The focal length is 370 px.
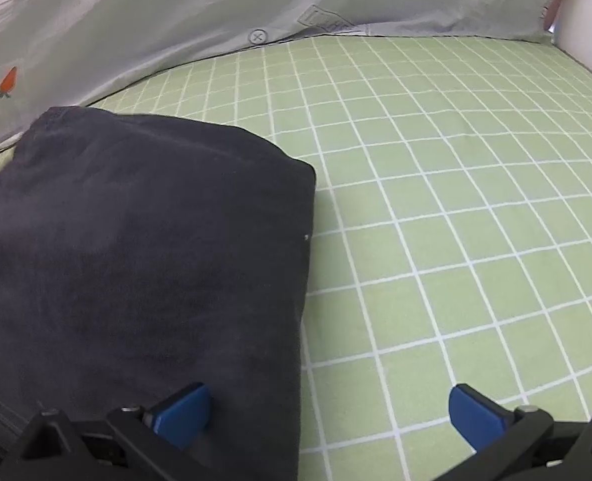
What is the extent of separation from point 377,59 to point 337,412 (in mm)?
437

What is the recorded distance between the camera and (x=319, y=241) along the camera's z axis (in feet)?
0.841

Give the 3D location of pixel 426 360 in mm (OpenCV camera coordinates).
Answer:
(71, 65, 188)

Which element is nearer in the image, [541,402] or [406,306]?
[541,402]

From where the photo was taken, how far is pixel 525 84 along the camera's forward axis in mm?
390

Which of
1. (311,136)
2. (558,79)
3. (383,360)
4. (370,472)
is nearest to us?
(370,472)

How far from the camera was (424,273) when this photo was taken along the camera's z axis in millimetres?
227

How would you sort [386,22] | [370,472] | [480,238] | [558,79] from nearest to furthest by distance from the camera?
[370,472], [480,238], [558,79], [386,22]

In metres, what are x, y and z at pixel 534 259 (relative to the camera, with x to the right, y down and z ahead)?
(0.164, 0.009, 0.221)

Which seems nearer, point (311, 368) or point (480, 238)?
point (311, 368)

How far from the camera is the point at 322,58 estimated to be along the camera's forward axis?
1.537 ft

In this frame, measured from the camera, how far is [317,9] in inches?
19.12

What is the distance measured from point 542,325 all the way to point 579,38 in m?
0.576

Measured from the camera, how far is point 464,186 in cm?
27.5

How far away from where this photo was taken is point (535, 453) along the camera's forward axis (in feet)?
0.208

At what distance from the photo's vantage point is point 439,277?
0.733 ft

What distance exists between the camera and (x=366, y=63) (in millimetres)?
444

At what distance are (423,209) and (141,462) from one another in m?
0.247

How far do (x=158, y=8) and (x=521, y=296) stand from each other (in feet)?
1.903

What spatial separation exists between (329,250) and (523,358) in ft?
0.466

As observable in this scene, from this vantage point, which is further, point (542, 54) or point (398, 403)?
point (542, 54)

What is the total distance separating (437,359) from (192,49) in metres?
0.557

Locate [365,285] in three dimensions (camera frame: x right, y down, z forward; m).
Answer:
(0.042, 0.028, 0.227)
